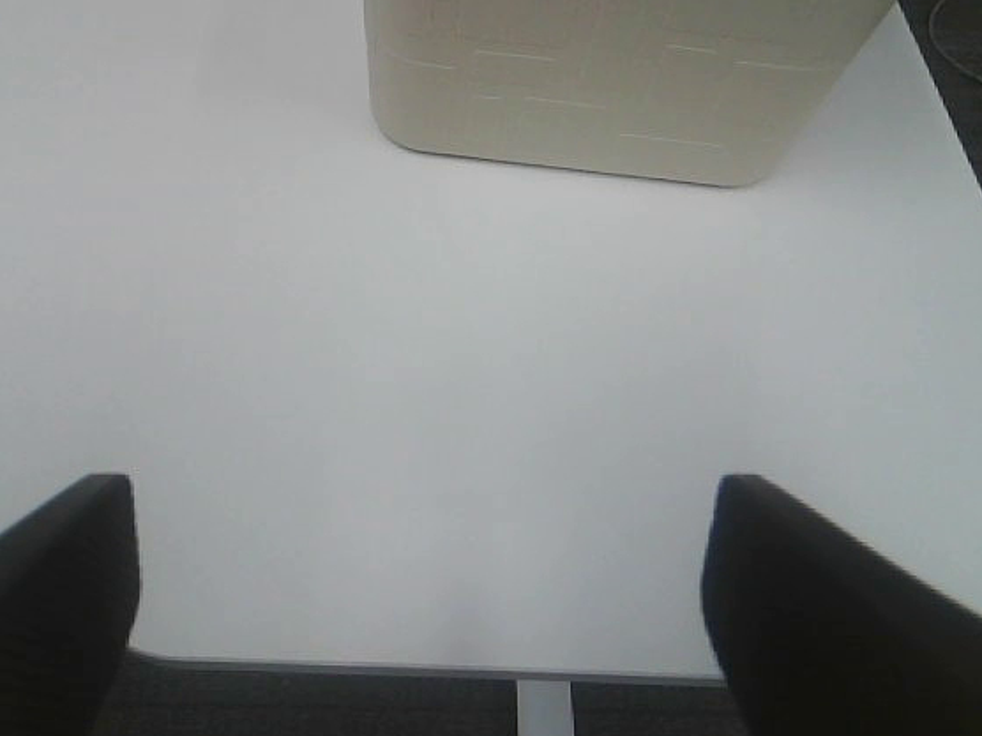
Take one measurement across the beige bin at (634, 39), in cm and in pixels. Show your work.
True size ≈ 21.5 cm
Edges: (368, 51), (859, 51)
Apparent size = 859 − 368 = 491 px
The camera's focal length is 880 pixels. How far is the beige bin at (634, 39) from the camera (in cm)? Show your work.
Depth = focal length × true size ÷ apparent size = 880 × 21.5 ÷ 491 = 38.5 cm
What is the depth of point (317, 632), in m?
0.328
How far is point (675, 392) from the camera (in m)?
0.393
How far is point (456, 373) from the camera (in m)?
0.396
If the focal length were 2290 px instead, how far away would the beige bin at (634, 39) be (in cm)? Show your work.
Depth = focal length × true size ÷ apparent size = 2290 × 21.5 ÷ 491 = 100.3 cm
